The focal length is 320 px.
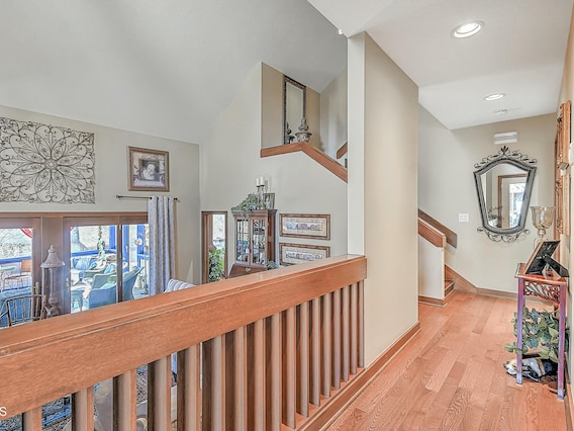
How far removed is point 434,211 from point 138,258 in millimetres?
4848

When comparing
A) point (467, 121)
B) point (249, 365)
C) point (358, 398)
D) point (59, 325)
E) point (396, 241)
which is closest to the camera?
point (59, 325)

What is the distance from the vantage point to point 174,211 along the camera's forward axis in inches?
215

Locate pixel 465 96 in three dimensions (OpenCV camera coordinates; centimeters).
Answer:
(186, -124, 337)

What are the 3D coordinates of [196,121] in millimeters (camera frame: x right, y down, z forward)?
(-1566, -1614, 5421)

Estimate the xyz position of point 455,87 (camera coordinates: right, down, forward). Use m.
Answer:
(1.62, -1.23, 3.11)

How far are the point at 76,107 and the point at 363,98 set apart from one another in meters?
4.03

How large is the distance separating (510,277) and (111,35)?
596 cm

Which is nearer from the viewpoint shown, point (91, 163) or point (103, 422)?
point (103, 422)

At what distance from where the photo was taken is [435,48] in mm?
2354

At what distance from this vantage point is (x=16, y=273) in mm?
3938

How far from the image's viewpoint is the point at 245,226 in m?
4.81

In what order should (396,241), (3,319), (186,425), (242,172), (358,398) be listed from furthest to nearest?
1. (242,172)
2. (3,319)
3. (396,241)
4. (358,398)
5. (186,425)

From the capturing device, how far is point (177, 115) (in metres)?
5.13

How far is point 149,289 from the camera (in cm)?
521

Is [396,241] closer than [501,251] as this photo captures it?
Yes

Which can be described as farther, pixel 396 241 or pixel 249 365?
pixel 396 241

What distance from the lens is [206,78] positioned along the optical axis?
4.75 m

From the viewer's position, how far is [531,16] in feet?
6.54

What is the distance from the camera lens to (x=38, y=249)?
13.4ft

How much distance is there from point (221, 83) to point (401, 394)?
4.69 m

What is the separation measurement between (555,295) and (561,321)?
189 millimetres

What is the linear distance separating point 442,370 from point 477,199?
3.07 meters
